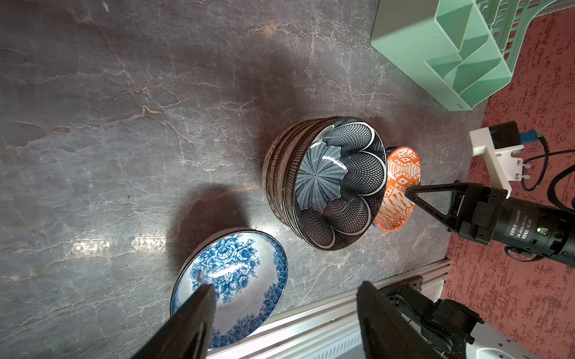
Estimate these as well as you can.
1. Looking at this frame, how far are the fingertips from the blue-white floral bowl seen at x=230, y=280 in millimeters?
177
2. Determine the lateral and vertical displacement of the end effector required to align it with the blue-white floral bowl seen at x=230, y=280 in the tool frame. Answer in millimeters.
left: 66, down: 126
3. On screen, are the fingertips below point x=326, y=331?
no
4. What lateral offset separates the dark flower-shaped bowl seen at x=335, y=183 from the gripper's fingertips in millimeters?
right: 58
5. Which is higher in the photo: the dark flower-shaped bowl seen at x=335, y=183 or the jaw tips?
the dark flower-shaped bowl seen at x=335, y=183
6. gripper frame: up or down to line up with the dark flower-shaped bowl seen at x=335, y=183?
down
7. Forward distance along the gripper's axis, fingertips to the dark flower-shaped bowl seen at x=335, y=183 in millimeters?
141
